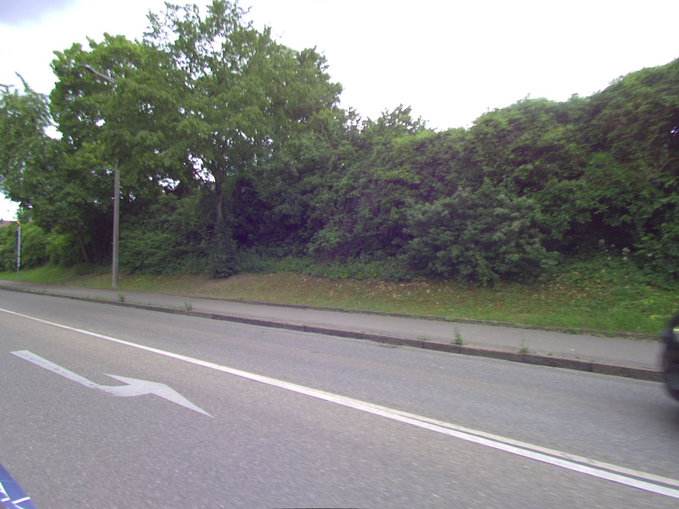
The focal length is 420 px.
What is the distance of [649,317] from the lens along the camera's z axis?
841 centimetres

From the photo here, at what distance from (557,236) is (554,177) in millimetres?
1470

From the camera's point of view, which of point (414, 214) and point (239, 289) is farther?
point (239, 289)

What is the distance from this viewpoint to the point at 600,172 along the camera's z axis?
10182 mm

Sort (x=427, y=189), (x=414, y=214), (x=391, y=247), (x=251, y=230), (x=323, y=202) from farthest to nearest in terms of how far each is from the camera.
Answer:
1. (x=251, y=230)
2. (x=323, y=202)
3. (x=391, y=247)
4. (x=427, y=189)
5. (x=414, y=214)

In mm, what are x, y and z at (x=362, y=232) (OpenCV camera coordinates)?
(790, -754, 14752)

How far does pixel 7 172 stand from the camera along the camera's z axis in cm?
2512

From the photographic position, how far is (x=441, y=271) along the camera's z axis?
12.8 meters

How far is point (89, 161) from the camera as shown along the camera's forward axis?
23.8 m

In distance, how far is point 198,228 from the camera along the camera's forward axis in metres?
21.8

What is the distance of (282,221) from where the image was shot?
18534mm

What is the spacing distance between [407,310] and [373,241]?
3.95m

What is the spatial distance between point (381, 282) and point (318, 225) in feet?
16.0

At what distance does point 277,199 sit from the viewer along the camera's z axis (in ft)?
60.9

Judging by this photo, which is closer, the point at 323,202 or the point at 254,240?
the point at 323,202

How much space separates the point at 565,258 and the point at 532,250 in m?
1.10

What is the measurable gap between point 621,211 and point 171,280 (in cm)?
1896

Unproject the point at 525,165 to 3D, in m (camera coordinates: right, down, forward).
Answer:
(5.03, -2.36, 11.72)

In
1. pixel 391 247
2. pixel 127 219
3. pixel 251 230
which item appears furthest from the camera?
pixel 127 219

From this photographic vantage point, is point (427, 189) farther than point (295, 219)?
No

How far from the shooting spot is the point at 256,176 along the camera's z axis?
1975 centimetres

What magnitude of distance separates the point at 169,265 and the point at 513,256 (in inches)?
702

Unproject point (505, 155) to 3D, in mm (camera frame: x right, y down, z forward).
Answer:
(4573, -2647, 11871)
